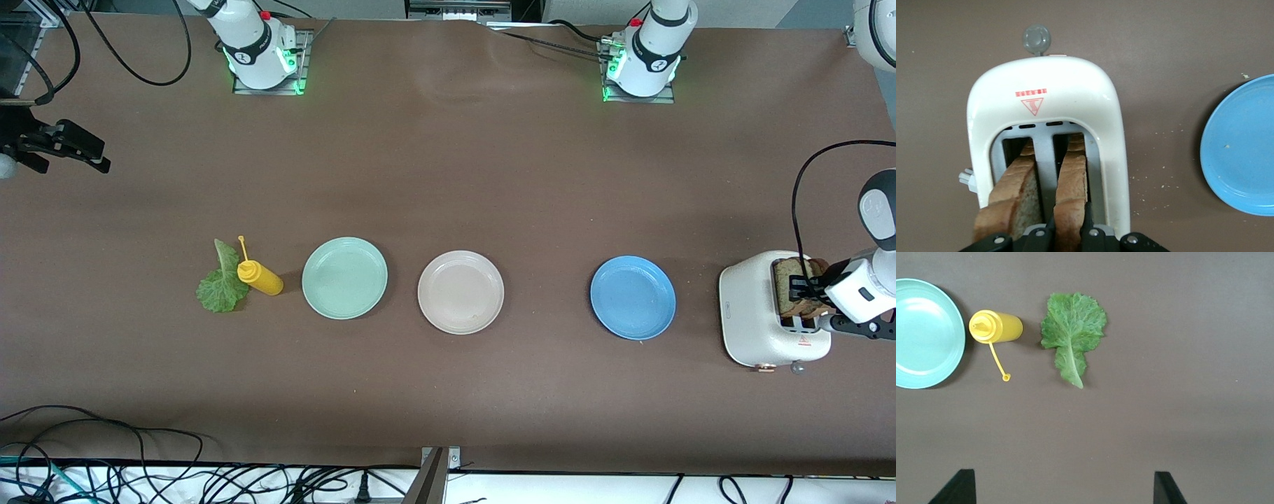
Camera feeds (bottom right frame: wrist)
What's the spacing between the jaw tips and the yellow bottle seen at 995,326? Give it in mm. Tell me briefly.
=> 306 millimeters.
